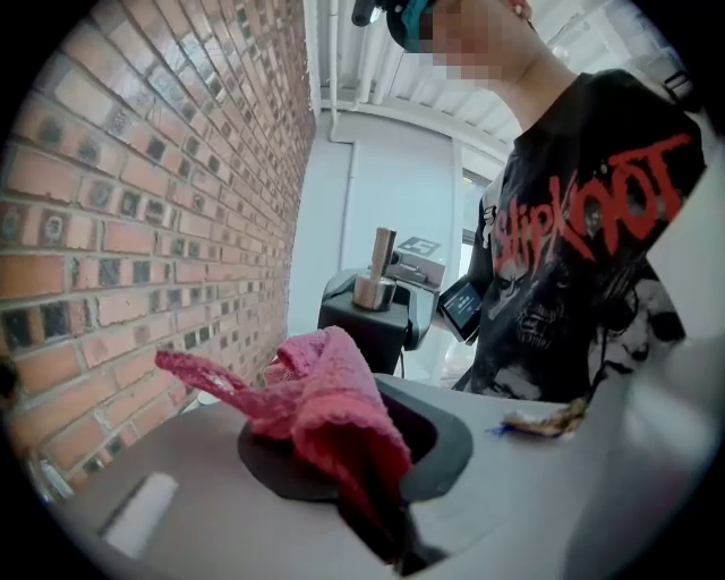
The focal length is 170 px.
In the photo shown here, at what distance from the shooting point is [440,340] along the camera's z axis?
153.8 cm

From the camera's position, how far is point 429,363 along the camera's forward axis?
61.19 inches

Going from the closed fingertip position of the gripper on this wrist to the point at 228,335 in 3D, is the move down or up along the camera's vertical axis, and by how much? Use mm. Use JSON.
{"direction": "down", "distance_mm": 126}

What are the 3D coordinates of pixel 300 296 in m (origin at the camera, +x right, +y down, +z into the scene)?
(-0.516, 0.063, 1.299)

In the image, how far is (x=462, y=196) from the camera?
1.396 metres

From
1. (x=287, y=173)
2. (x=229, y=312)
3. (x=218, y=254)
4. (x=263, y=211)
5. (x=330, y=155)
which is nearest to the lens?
(x=218, y=254)

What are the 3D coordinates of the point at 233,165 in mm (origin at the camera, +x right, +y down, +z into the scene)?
(-444, -412, 416)

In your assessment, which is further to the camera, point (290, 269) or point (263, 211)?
point (290, 269)

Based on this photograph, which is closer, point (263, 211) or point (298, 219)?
point (263, 211)

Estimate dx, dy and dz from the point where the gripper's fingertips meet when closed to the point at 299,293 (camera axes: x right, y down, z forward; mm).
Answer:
(-532, -8, 1187)

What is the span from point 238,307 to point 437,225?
1.540m

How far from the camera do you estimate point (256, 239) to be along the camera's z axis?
692 mm

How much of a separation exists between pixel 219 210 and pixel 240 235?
0.155 meters

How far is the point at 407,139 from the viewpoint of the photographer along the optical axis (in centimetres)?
131.3

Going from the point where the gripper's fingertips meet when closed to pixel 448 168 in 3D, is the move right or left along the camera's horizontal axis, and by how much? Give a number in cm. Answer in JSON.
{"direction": "right", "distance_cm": 79.1}

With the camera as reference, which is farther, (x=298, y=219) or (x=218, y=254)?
(x=298, y=219)

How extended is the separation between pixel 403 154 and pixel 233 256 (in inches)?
62.73

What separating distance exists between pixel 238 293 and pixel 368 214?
43.04 inches

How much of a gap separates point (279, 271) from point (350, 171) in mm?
1001

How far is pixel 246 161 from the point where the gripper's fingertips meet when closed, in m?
0.785

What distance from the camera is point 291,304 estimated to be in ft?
4.242

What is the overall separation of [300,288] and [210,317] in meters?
0.872

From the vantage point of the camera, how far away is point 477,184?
5.841 feet

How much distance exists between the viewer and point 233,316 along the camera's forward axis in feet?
1.869

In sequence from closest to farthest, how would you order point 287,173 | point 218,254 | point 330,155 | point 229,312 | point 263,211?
point 218,254 < point 229,312 < point 263,211 < point 287,173 < point 330,155

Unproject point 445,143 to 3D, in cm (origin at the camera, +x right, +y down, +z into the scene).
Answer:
(82.2, -150.4, 136.5)

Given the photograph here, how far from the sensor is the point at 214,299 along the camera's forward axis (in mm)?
450
